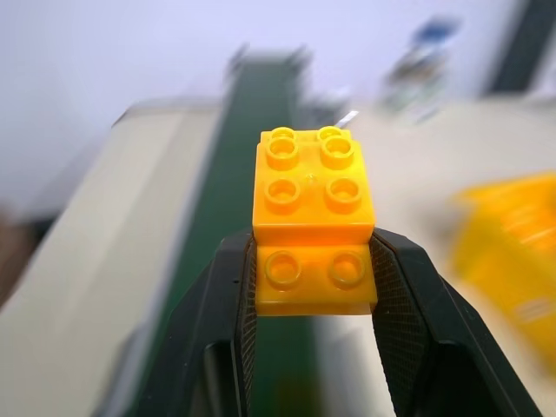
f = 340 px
### Can you see the block?
Yes

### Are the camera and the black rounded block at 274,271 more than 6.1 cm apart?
I can't answer that: there isn't a black rounded block in the photo.

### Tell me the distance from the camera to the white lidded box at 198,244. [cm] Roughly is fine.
I don't see any white lidded box in this image.

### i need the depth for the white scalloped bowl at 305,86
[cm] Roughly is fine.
I can't find the white scalloped bowl in this picture.

### depth from camera for pixel 382,248
[cm] Roughly is fine.
About 8 cm

